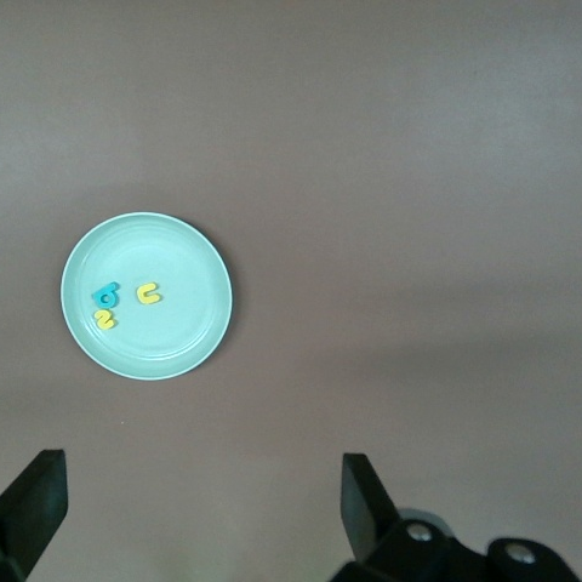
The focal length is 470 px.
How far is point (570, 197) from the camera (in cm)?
53.3
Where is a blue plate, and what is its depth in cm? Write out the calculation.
Location: (159, 338)
Opposite edges: (61, 295), (230, 295)
Size in the image = 230 − 61 = 169 px
Physical size ≈ 19.7 cm
Distance from the camera = focal length × physical size ÷ size in the image = 470 × 19.7 ÷ 169 = 54.8 cm
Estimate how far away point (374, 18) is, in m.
0.501
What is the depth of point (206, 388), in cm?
59.0
